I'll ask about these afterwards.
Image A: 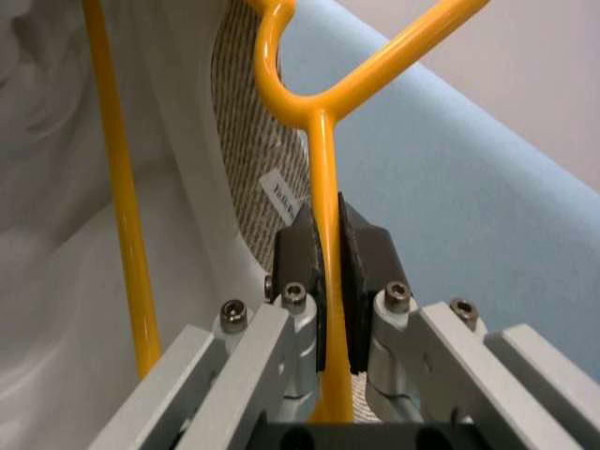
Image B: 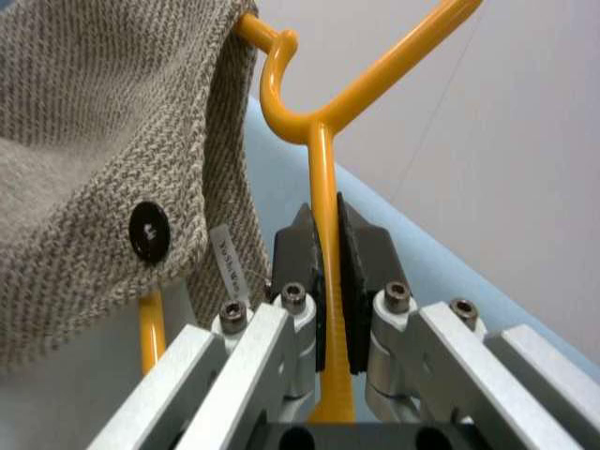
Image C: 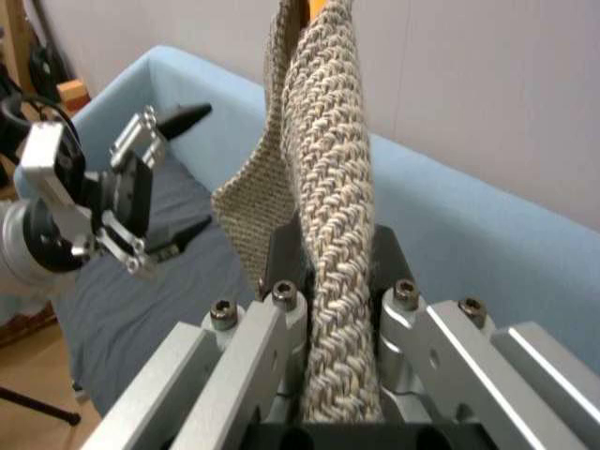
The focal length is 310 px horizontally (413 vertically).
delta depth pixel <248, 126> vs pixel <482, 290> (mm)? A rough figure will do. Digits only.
423
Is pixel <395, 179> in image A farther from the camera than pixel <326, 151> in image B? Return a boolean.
true
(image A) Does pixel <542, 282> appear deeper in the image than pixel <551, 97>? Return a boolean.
false
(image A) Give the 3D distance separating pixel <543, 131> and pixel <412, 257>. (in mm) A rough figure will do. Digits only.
260
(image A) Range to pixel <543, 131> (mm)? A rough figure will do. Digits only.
482
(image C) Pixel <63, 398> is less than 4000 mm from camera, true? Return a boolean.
true
